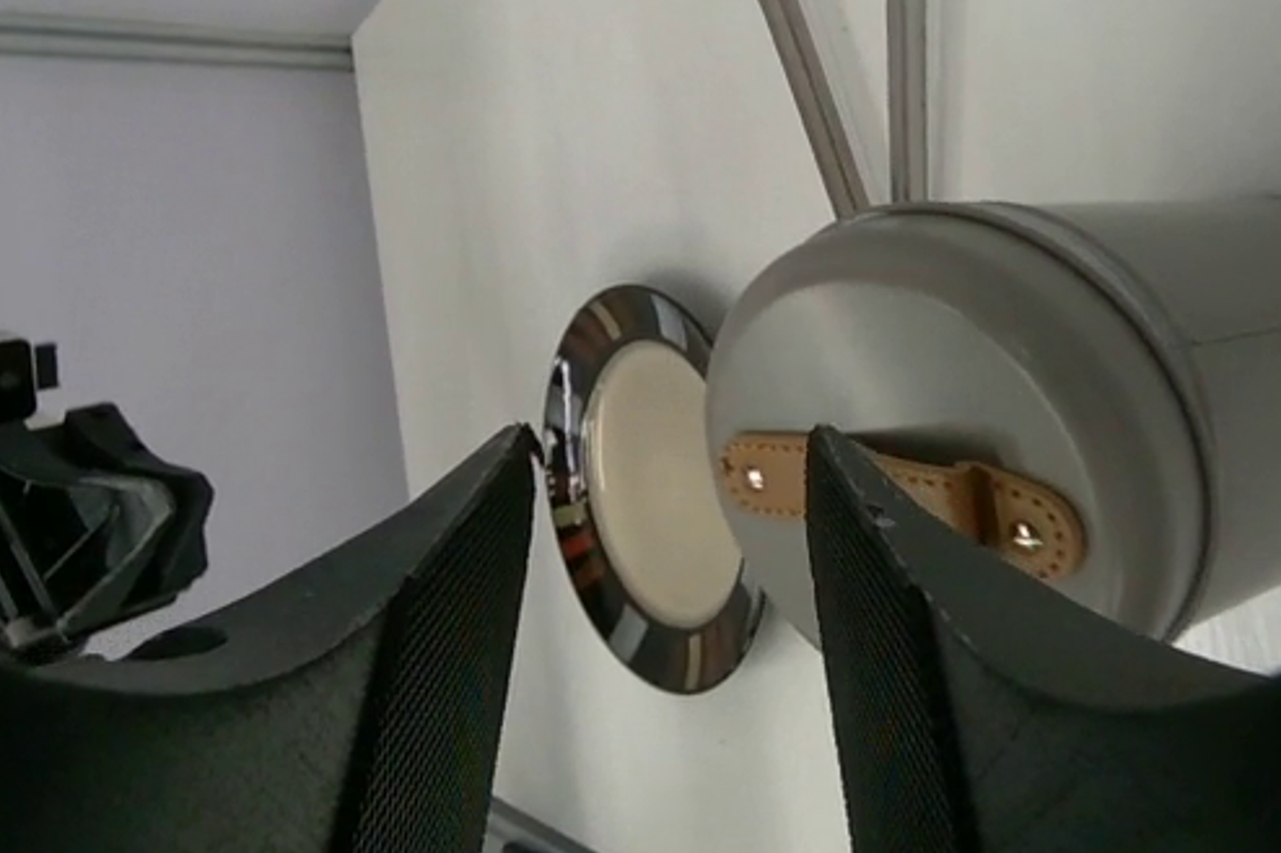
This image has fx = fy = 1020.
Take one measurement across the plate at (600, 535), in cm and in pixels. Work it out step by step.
Actual span ~ 22.1 cm
Edge pixels: (602, 294), (688, 692)
Span in the image = sqrt((688 - 602)**2 + (692 - 294)**2) = 407 px
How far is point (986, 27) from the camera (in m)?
0.379
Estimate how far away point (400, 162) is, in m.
0.914
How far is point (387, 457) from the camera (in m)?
1.018
